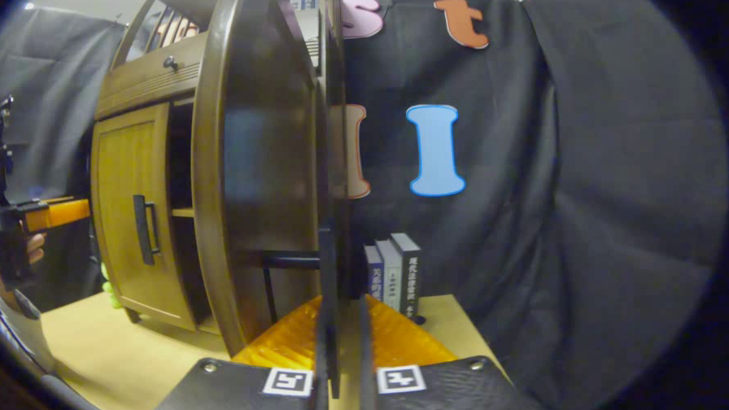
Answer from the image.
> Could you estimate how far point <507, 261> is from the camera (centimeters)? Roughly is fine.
77 cm
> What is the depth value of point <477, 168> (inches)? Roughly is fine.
29 in
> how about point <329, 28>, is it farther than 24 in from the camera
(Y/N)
N
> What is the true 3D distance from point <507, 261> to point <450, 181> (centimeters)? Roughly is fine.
39 cm
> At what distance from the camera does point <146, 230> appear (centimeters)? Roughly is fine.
35 cm
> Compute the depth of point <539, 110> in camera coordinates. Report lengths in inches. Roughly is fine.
29 in
